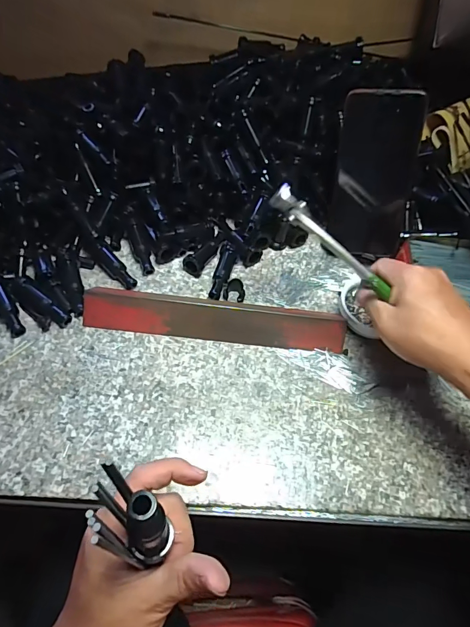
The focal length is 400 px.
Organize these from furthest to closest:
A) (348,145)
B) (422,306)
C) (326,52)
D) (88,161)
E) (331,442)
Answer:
(348,145) → (326,52) → (88,161) → (331,442) → (422,306)

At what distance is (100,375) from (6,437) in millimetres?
89

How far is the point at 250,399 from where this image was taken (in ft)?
1.220

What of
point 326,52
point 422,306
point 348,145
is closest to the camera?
point 422,306

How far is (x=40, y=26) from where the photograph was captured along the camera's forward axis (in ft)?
1.986

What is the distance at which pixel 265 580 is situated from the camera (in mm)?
893

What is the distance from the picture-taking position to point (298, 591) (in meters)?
0.878

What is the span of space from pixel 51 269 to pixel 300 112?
0.350 m

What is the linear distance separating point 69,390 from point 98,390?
0.025 metres

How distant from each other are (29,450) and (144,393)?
0.335 feet

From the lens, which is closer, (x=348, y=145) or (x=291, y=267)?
(x=291, y=267)

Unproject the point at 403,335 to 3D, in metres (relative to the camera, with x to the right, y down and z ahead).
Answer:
(0.129, 0.017, 0.306)

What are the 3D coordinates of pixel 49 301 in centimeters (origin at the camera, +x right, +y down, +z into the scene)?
(-18.3, -1.2, 39.4)

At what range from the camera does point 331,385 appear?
389 millimetres

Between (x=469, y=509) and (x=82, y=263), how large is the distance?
438mm

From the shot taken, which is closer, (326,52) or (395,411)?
(395,411)

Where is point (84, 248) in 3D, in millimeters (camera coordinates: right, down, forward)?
(-172, -74, 455)

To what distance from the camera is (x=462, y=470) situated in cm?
35.2

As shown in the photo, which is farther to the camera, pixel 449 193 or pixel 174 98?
pixel 174 98

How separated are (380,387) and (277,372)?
0.103 metres

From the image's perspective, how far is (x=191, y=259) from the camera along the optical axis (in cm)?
43.7

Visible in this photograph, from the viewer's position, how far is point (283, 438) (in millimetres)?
353

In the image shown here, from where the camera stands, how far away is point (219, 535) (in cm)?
90.6
